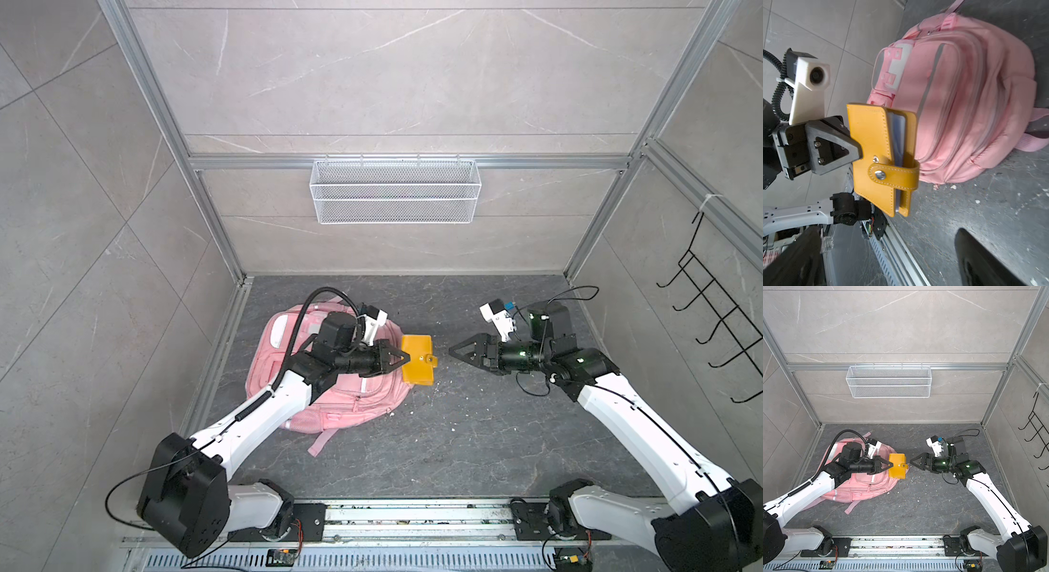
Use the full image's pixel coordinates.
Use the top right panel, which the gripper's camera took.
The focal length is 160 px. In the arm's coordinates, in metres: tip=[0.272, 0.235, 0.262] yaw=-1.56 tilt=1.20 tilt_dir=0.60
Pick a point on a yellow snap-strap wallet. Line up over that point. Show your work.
Yellow snap-strap wallet: pixel (875, 153)
Going straight down, the gripper lands at: (1029, 224)
Error right in the picture ≈ -0.040 m
Error up in the picture ≈ 0.063 m
Picture right, in the arm's axes = (cos(yaw), sin(yaw)) = (cos(-1.56), sin(-1.56)) = (0.011, -1.000)
Picture up, in the arm's axes = (-sin(yaw), cos(yaw)) = (1.000, 0.011)
Move = error right × picture right + error up × picture up = -0.040 × (0.011, -1.000) + 0.063 × (1.000, 0.011) = (0.063, 0.041) m
Goal = tip + move = (0.272, 0.235) + (0.063, 0.041) = (0.335, 0.276) m
Length of the move = √(0.063² + 0.041²) = 0.075 m
Lined up before the move (within 0.02 m)? 0.075 ≥ 0.02, so no
